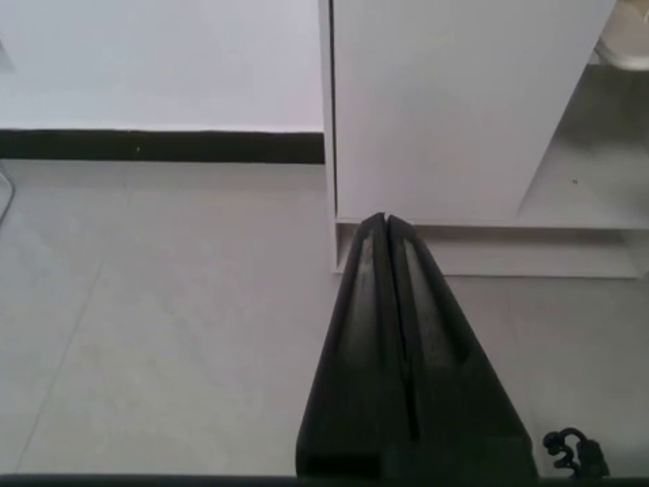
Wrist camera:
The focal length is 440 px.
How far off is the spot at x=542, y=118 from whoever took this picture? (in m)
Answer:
around 0.489 metres
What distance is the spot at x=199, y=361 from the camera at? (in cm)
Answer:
around 67.7 centimetres
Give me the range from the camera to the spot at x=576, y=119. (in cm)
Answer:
around 71.8 centimetres
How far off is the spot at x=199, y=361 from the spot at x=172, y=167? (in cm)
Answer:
around 43.2 centimetres
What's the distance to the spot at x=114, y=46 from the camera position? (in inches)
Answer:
around 29.8 inches
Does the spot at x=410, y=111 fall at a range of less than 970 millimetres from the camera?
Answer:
yep
